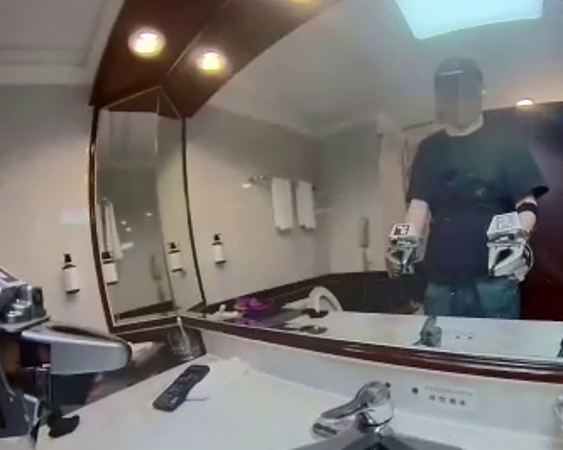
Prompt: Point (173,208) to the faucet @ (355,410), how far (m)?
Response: Looks like 1.512 metres.

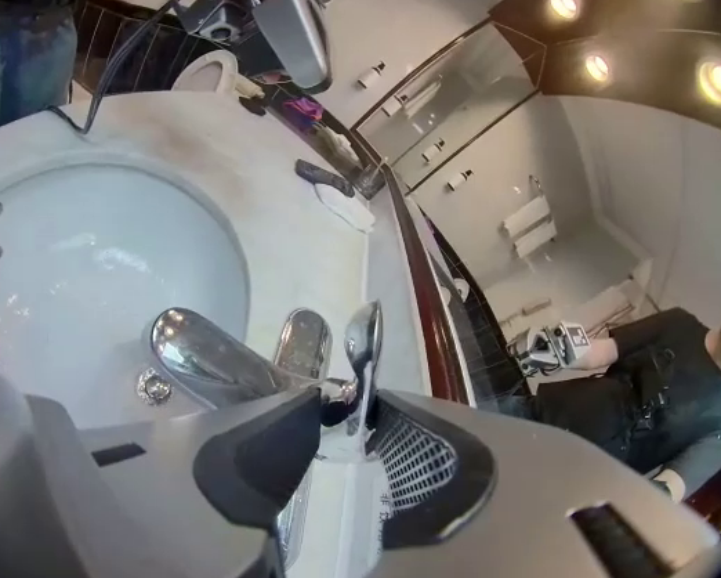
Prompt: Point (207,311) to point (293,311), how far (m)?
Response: Looks like 0.099 metres.

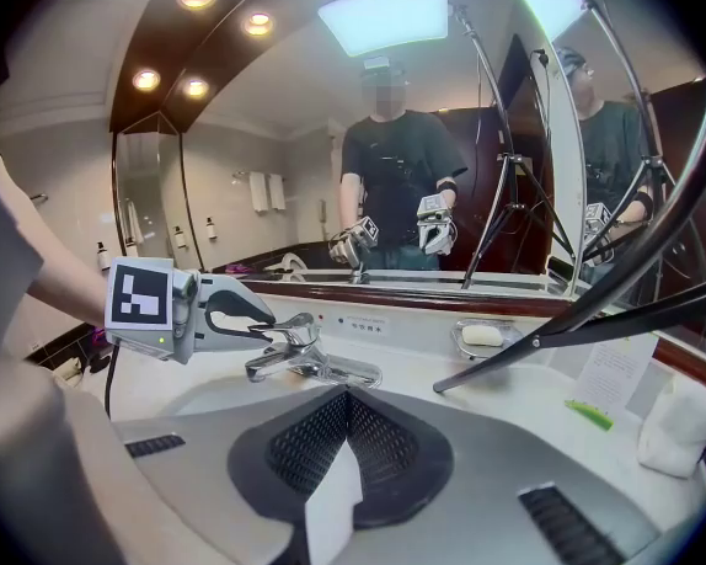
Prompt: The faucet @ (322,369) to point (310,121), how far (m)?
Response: Looks like 2.277 metres.

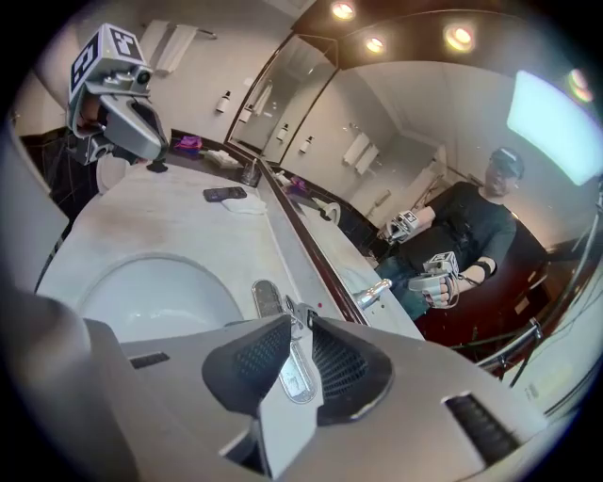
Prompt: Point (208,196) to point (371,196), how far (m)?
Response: Looks like 1.784 metres.

